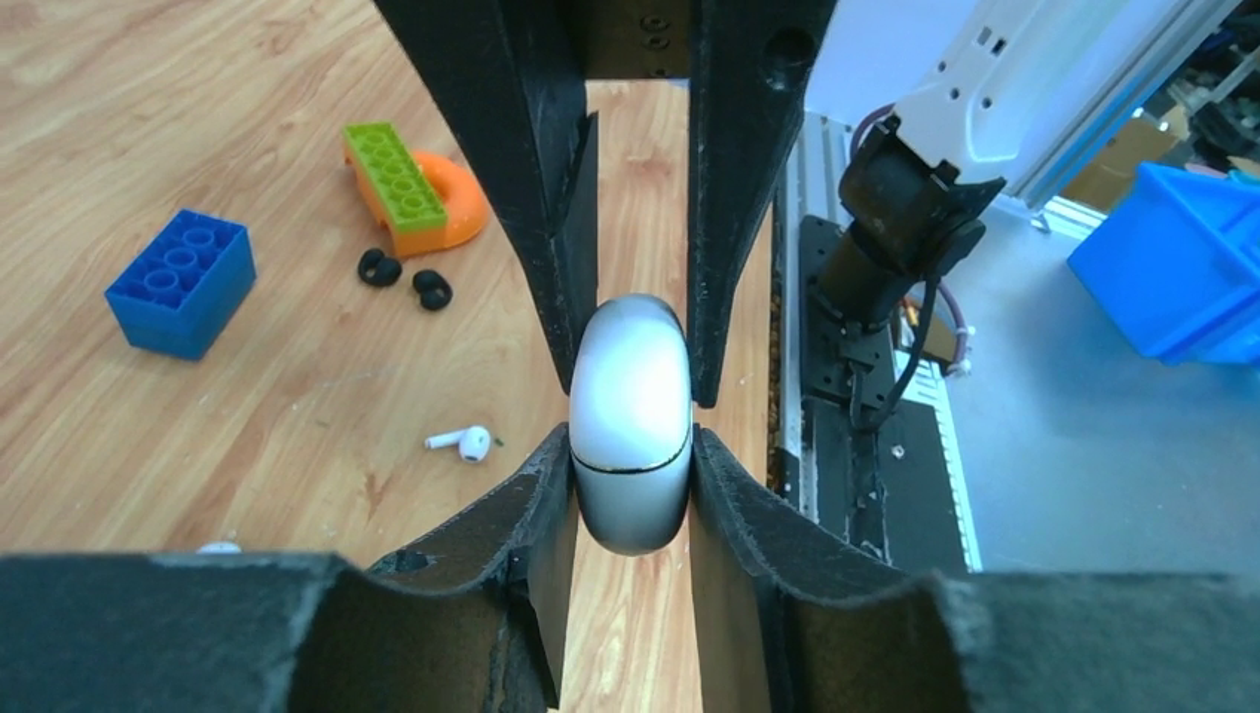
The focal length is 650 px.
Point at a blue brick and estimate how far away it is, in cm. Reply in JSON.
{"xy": [177, 293], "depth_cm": 30.0}
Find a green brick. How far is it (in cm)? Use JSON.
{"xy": [400, 184], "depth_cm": 40.1}
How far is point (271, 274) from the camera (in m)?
0.368
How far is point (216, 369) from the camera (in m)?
0.323
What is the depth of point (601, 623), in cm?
30.2
